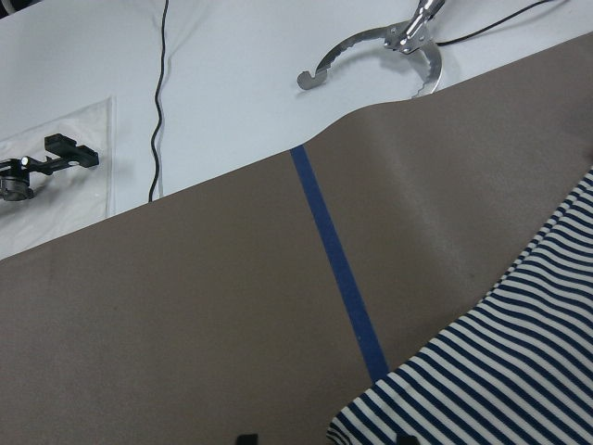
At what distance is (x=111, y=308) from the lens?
27.6cm

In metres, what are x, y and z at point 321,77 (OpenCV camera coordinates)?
(0.027, -0.165, 0.480)

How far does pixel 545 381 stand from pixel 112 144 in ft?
1.66

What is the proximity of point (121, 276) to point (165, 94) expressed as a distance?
339mm

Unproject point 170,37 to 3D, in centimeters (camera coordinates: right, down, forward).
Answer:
(-18.2, -27.0, 62.0)

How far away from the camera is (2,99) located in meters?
0.65

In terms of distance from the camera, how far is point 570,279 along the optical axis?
208 mm

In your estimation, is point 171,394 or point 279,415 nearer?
point 279,415

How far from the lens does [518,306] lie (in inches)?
8.10

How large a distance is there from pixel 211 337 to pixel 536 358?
0.541ft

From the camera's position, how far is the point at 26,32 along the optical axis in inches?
29.36

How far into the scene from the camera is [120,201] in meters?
0.47

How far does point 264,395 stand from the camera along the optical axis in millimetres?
224

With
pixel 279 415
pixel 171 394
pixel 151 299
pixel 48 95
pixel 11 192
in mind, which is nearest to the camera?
pixel 279 415

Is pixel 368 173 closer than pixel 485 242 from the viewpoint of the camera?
No

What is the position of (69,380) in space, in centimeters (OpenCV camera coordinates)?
(-13.6, 9.3, 25.8)

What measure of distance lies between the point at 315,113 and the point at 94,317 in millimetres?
303

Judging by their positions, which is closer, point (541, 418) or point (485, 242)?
point (541, 418)

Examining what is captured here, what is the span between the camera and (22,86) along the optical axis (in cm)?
65.4

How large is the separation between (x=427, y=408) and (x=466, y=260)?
0.08m

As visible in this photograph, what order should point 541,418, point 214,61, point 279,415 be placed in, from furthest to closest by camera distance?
point 214,61, point 279,415, point 541,418

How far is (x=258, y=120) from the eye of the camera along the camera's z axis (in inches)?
19.12
